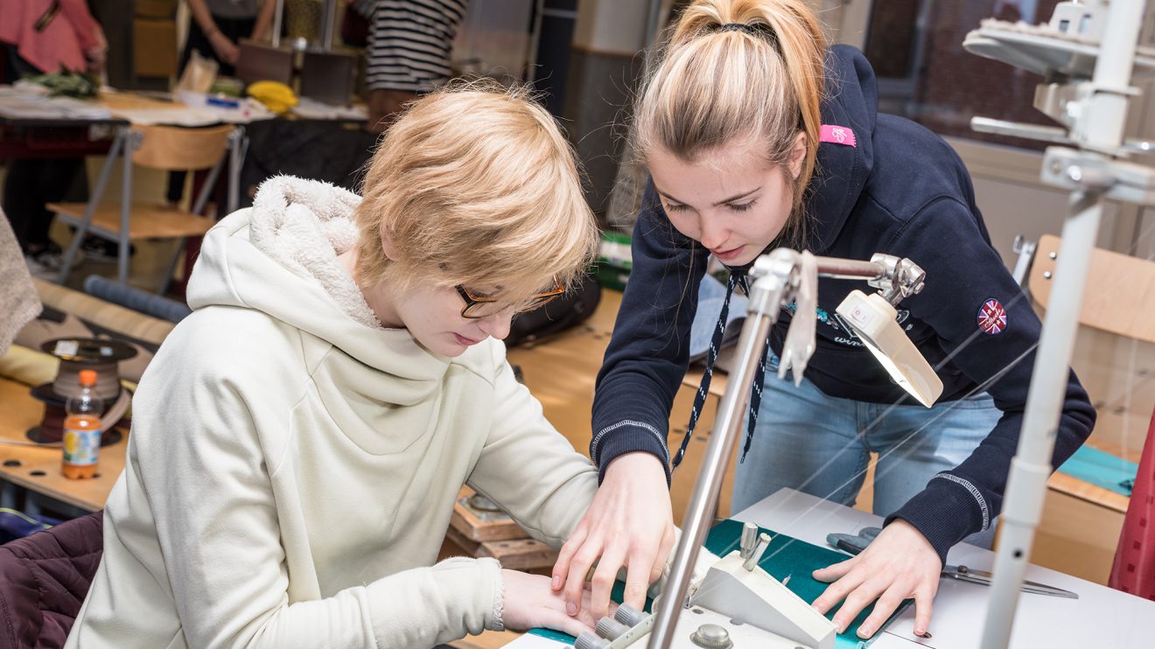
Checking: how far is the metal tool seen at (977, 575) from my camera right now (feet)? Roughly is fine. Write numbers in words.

six feet

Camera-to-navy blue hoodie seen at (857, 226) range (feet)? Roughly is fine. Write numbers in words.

six feet

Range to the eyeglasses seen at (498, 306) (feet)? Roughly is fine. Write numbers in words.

six feet

